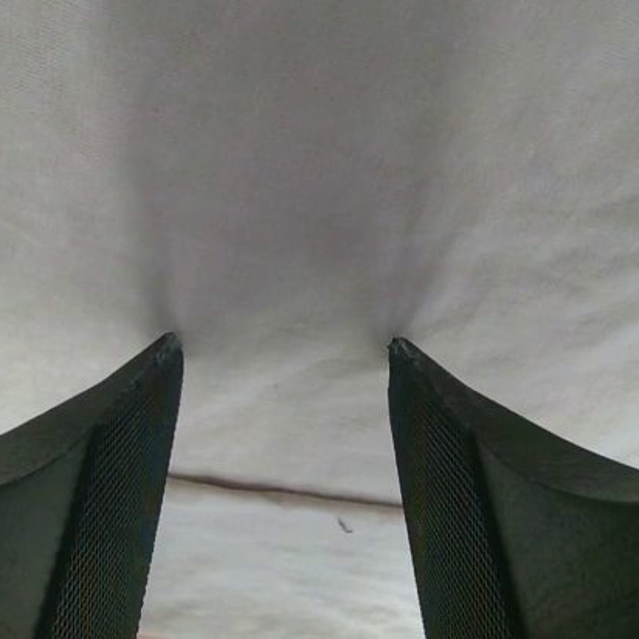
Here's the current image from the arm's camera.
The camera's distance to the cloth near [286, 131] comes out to 4.6 inches.
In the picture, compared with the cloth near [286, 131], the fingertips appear lower.
